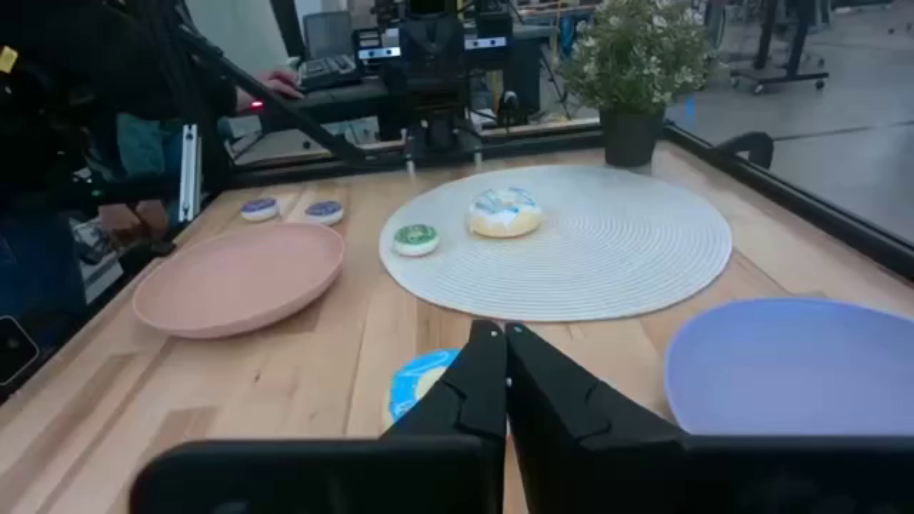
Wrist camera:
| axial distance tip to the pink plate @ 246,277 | 0.348 metres |
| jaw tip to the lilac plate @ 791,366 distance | 0.286 metres |
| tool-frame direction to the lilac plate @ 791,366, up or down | down |
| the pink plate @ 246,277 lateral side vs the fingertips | left |
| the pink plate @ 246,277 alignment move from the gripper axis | 0.229 metres left and 0.129 metres down |
